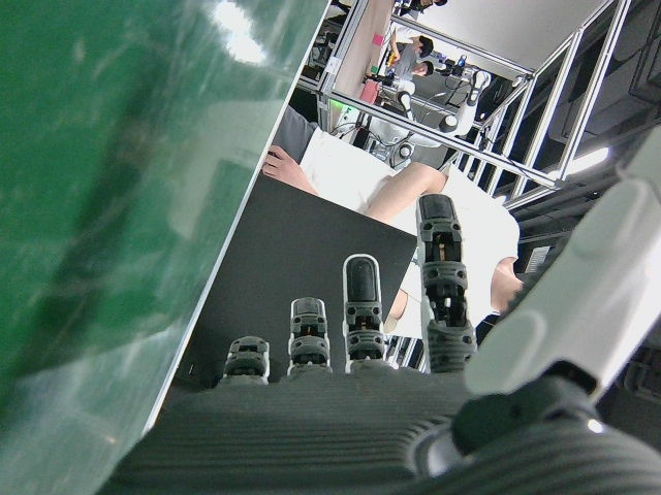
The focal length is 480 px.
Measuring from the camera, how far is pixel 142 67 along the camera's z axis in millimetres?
95

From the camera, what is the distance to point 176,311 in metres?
0.208

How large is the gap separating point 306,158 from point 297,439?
3.977 feet

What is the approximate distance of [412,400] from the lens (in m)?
0.086

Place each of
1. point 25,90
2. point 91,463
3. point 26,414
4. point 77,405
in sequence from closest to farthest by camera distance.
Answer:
1. point 25,90
2. point 26,414
3. point 77,405
4. point 91,463

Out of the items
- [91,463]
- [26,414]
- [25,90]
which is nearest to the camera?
[25,90]

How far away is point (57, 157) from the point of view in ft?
0.264

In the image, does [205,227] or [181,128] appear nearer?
[181,128]

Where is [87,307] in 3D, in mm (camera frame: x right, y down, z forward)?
(-59, 14, 115)

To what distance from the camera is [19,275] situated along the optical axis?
8.3 cm

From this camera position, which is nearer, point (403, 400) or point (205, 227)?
point (403, 400)

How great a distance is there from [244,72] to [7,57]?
0.100 meters

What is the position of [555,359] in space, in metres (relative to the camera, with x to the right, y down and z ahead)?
(0.033, 0.016, 0.070)

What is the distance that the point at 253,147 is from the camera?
0.218 meters

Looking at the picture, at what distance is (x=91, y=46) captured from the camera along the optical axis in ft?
0.253

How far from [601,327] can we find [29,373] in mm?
109

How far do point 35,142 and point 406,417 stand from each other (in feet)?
0.244

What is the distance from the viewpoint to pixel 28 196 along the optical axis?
0.077 metres

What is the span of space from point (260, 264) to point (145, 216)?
1.545ft

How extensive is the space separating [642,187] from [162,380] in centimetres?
22.0

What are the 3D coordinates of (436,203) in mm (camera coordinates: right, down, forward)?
(42, -19, 193)

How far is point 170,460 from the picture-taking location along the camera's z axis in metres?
0.074

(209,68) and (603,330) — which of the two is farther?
(209,68)
